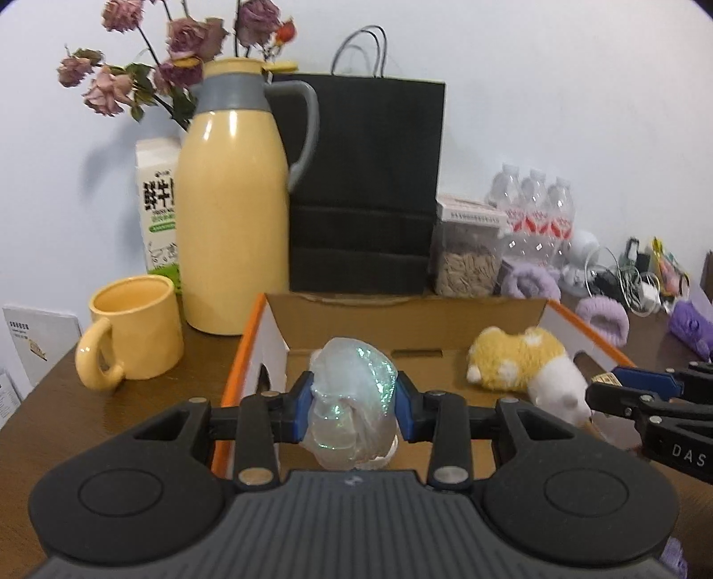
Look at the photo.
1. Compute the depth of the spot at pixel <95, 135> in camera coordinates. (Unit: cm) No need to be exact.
47 cm.
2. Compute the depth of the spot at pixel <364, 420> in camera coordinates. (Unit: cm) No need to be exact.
12 cm.
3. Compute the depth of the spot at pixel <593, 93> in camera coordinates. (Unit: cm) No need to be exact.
47 cm.
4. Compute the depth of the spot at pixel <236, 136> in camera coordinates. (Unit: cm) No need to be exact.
30 cm.
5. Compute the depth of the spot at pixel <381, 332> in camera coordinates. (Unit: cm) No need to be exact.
34 cm.
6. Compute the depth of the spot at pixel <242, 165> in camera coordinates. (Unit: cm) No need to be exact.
30 cm.
